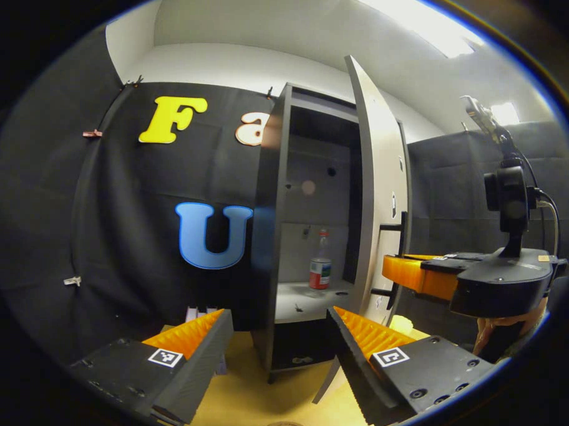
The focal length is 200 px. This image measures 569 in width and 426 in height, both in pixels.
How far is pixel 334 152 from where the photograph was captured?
2.576ft

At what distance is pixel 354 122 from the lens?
20.23 inches

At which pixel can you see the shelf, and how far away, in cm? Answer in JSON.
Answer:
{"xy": [311, 298], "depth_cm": 52.9}

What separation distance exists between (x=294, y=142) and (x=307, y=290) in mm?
618

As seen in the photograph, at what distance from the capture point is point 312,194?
739mm

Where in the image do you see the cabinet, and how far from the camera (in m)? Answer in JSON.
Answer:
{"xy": [279, 227], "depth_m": 0.384}

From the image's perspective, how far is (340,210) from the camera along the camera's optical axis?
30.26 inches

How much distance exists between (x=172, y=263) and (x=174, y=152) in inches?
21.09

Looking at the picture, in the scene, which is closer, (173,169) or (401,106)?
(173,169)

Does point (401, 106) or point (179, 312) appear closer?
point (179, 312)

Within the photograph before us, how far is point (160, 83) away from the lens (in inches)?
28.18

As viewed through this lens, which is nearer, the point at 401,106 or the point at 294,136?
the point at 294,136

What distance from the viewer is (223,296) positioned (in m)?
0.746

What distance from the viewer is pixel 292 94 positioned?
45.0 centimetres

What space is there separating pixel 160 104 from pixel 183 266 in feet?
2.915

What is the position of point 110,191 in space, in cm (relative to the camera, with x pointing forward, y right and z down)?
(61.3, -74.5, -11.1)

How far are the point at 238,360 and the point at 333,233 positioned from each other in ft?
2.185

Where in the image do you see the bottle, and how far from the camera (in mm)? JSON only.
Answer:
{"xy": [320, 267], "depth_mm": 555}

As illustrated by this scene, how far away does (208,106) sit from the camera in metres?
0.807

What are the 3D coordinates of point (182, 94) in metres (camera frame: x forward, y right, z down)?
(0.757, -0.517, -0.702)
